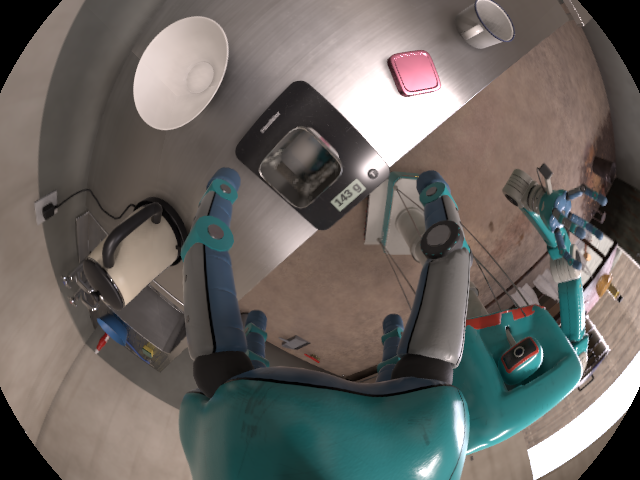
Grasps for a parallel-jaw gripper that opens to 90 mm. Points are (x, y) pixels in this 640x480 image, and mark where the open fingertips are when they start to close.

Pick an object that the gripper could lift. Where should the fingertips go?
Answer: [[399, 51], [425, 97]]

